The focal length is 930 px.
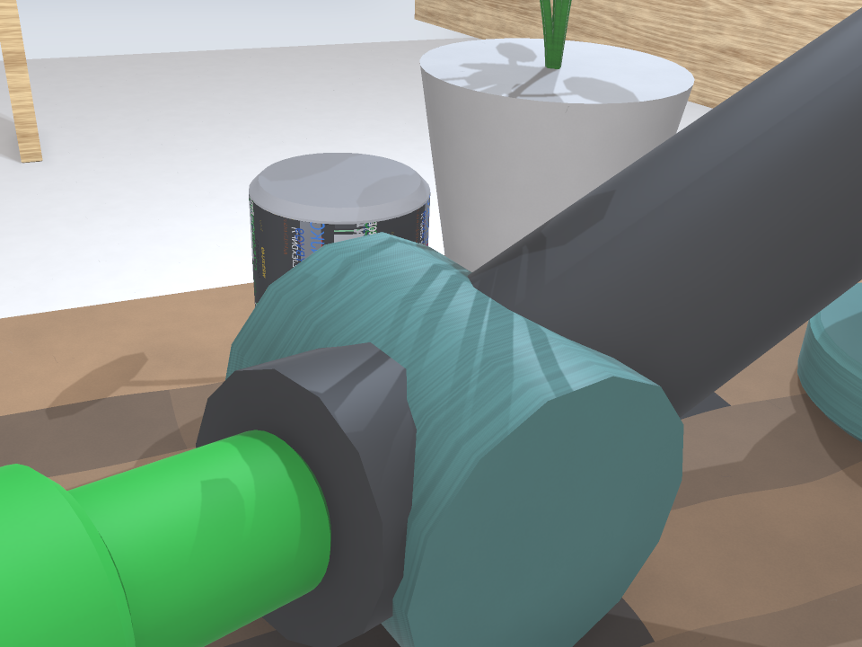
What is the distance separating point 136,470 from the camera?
23.2 centimetres

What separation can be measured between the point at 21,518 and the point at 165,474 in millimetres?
43

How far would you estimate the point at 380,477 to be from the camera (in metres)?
0.24

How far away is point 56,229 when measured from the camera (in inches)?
98.75

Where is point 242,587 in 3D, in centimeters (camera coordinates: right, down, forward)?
(-4.6, 6.4, 22.6)

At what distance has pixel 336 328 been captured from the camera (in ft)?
0.95

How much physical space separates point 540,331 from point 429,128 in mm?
241

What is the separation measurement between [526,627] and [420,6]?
534.4cm

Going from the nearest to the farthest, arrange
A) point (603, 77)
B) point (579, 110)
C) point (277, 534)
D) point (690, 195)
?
point (277, 534), point (690, 195), point (579, 110), point (603, 77)

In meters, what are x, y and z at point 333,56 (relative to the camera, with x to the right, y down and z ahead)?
(-0.467, -1.282, 4.450)

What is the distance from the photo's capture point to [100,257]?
2365mm

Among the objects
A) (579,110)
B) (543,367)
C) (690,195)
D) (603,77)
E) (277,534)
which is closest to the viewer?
(277,534)

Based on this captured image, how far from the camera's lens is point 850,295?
475 millimetres

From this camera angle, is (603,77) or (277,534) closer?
(277,534)

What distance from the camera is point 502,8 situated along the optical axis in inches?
186.85

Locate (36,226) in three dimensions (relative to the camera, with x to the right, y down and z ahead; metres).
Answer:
(-1.074, -0.265, 2.524)

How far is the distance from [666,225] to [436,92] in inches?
7.78

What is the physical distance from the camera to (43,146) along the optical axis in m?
3.11

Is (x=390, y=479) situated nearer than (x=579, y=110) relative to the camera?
Yes

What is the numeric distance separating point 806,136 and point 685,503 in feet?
0.50

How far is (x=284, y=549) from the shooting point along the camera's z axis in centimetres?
23.5

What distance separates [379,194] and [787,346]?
0.845 ft
